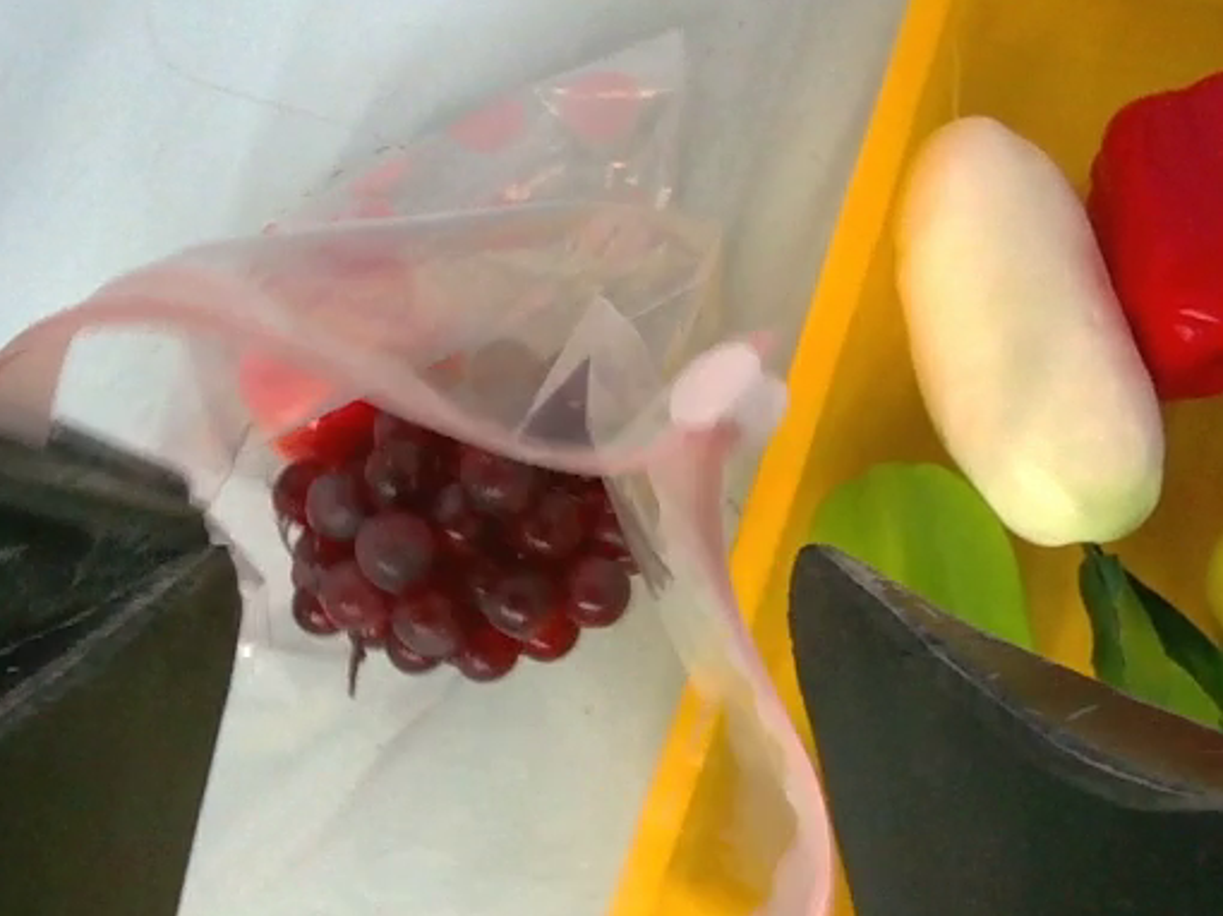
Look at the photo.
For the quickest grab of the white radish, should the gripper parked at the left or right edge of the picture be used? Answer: right
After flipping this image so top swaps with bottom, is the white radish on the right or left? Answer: right
